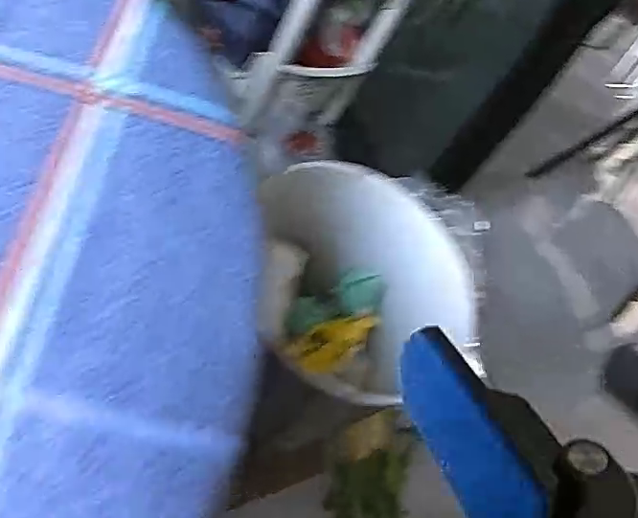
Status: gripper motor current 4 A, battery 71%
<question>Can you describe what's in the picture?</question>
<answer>A blurry view looks down past a blue checked cloth into a round white bin holding green and yellow items, with a blue and black gripper finger in front.</answer>
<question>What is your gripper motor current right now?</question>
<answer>4 A</answer>
<question>Does the bin at pixel (413, 222) sit beyond the 10 inches mark from the camera? Reply YES or NO.</question>
<answer>YES</answer>
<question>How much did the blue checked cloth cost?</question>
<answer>I can't tell its price from a photo.</answer>
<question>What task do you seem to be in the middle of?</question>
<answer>Possibly putting rubbish in a bin</answer>
<question>camera to the point at (314, 93) distance pls
(Unit: inches)</question>
<answer>40.6</answer>
